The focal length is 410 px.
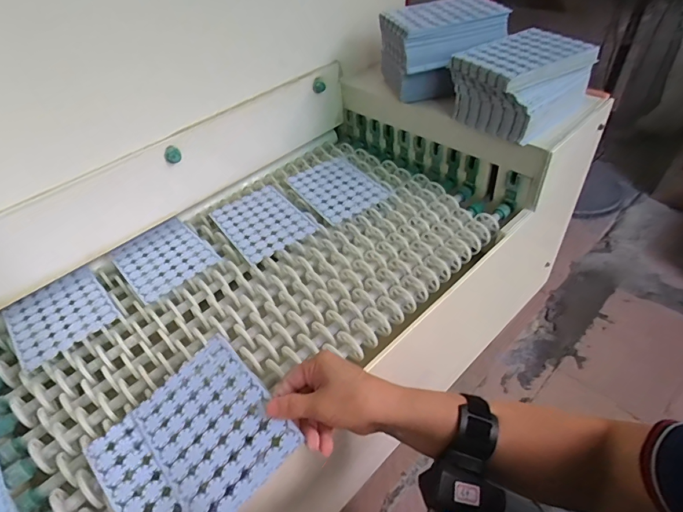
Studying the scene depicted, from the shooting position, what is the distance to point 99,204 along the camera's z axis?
1.975 ft

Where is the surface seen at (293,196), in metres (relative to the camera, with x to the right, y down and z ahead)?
(-0.081, -0.100, 0.702)

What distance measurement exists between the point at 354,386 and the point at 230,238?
1.141 ft

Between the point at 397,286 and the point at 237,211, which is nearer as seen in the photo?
the point at 397,286

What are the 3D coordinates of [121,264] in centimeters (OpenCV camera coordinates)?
(-32.3, 1.2, 60.9)

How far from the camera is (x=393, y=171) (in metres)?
0.731

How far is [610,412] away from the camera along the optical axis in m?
1.316

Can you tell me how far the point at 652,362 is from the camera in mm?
1369

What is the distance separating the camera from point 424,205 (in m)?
0.652

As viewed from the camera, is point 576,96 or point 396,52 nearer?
point 576,96

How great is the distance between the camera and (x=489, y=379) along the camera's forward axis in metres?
1.411

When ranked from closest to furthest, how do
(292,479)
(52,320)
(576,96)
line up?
1. (292,479)
2. (52,320)
3. (576,96)

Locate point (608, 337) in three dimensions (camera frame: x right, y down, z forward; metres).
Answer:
(0.948, 0.291, 1.472)

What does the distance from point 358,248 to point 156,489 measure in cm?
37.8

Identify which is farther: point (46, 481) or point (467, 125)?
point (467, 125)

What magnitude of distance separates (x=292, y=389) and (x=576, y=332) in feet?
4.753

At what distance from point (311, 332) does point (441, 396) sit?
0.188 metres

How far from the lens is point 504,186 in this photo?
635mm

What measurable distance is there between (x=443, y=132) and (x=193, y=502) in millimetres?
588

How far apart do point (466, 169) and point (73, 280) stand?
62.0 cm

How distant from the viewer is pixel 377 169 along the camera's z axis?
743 millimetres

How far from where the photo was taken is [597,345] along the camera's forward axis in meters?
1.457

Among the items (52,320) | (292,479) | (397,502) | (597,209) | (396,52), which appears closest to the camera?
(292,479)
